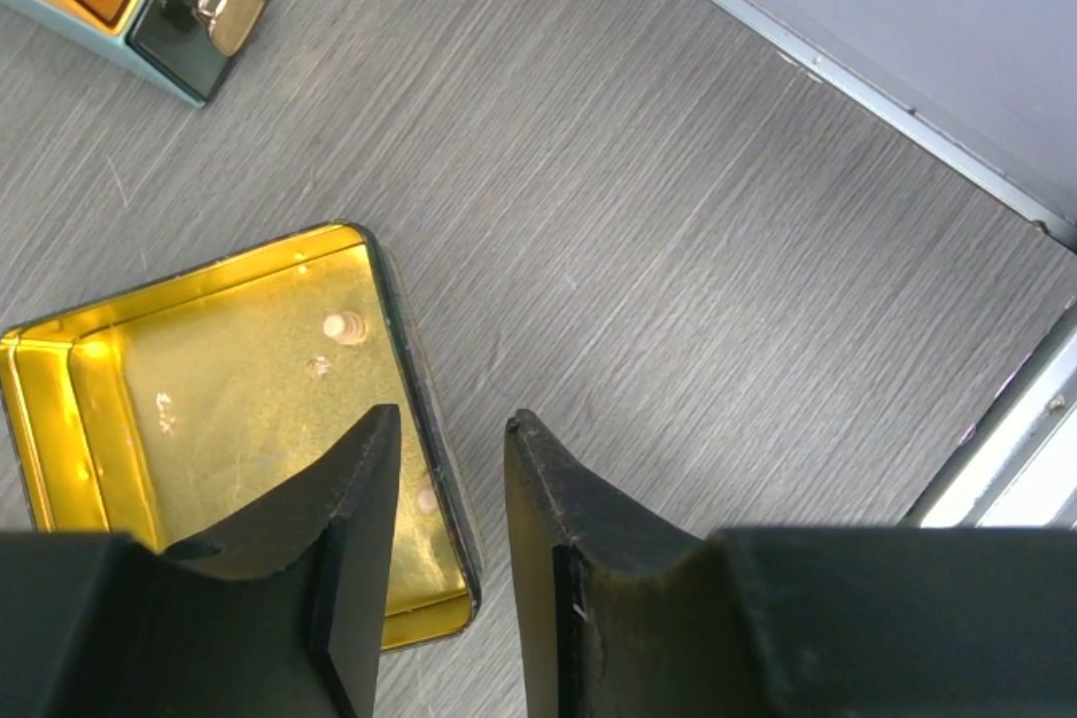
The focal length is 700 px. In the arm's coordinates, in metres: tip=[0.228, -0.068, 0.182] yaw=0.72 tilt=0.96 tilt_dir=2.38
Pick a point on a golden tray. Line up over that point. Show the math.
Golden tray: pixel (187, 387)
Where the gripper would land: (500, 409)
Gap right in the image ≈ -0.150 m
Gap up in the image ≈ 0.011 m
Image right, in the arm's axes = (cos(yaw), sin(yaw)) = (cos(0.72), sin(0.72)) = (0.752, 0.659)
Image up, in the arm's axes = (-sin(yaw), cos(yaw)) = (-0.659, 0.752)
Move = gap right * image right + gap up * image up = -0.150 * (0.752, 0.659) + 0.011 * (-0.659, 0.752) = (-0.120, -0.091) m
Target = tip + move = (0.228, -0.068) + (-0.120, -0.091) = (0.108, -0.159) m
Distance to move = sqrt((-0.120)^2 + (-0.091)^2) = 0.151 m
Lined up already (within 0.02 m)? 0.151 >= 0.02, so no
